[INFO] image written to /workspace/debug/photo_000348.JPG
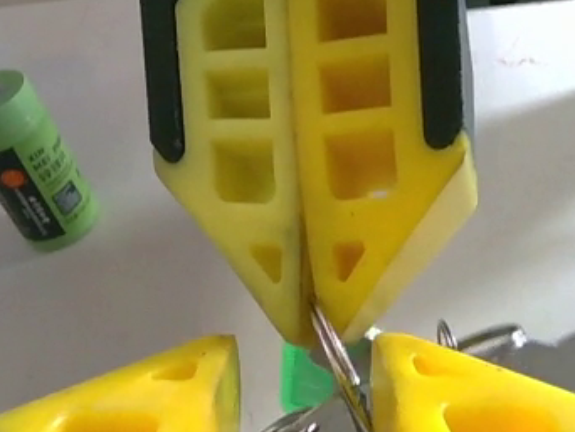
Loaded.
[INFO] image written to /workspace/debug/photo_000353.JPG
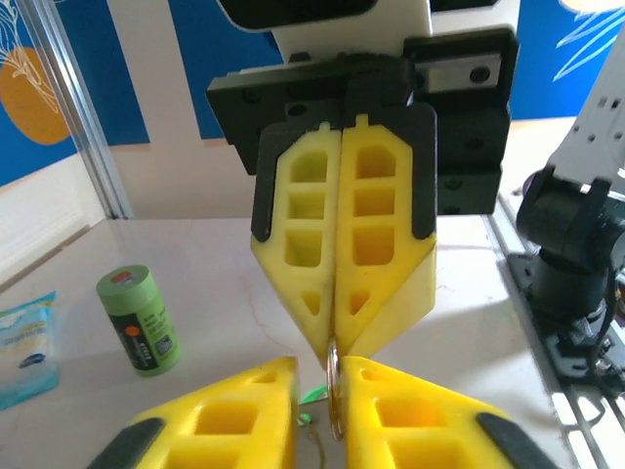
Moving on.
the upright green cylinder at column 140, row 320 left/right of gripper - left
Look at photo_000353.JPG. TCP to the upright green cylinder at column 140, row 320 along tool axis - 219 millimeters
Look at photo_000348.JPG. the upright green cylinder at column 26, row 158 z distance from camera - 374 millimeters
